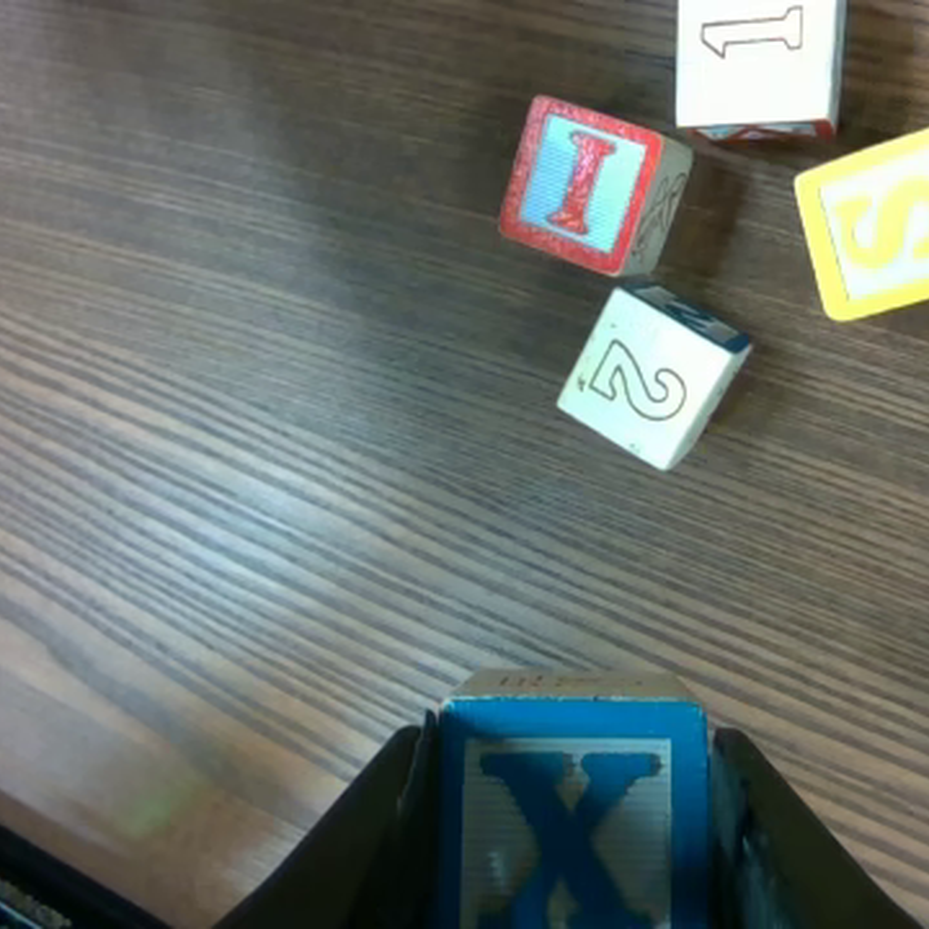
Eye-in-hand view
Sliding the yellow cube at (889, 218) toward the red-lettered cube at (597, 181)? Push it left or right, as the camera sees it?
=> Left
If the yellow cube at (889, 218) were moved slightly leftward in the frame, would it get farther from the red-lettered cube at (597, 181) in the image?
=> No
